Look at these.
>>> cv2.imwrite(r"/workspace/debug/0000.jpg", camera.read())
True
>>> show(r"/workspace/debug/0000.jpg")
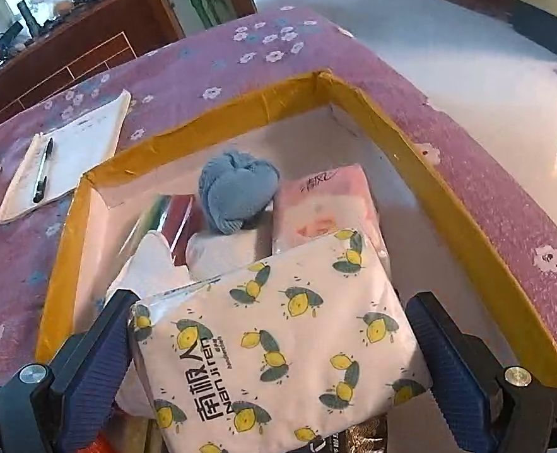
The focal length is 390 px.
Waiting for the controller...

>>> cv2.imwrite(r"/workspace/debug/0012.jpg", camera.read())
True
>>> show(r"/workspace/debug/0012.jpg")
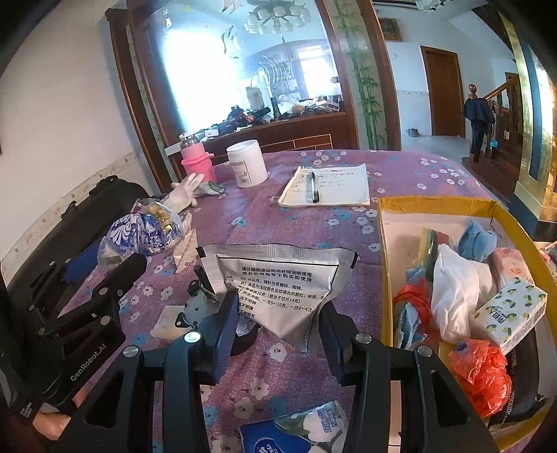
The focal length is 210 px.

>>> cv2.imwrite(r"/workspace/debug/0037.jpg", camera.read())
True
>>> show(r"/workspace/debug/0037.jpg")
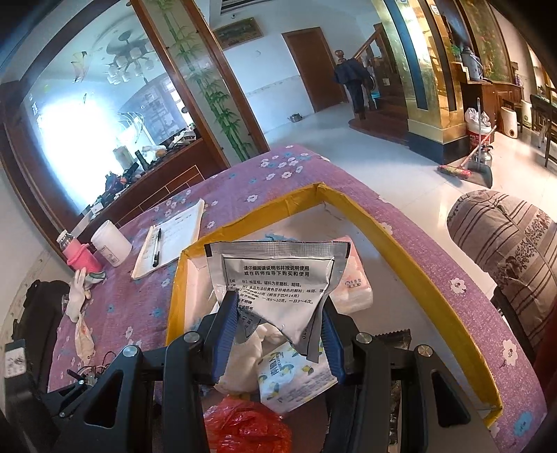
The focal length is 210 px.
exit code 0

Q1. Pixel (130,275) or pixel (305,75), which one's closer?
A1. pixel (130,275)

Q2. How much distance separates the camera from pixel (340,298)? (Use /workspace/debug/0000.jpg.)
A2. 10.1 centimeters

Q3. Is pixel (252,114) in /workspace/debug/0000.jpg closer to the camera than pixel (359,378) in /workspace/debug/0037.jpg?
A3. no

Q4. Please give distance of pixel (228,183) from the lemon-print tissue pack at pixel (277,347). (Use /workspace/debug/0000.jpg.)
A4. 13.8 centimeters

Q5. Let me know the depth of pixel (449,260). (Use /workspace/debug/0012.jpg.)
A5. 15.6 centimeters

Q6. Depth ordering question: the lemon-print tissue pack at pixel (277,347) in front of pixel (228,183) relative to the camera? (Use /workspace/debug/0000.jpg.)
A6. yes

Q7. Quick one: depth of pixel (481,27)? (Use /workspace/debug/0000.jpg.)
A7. 176.2 centimeters

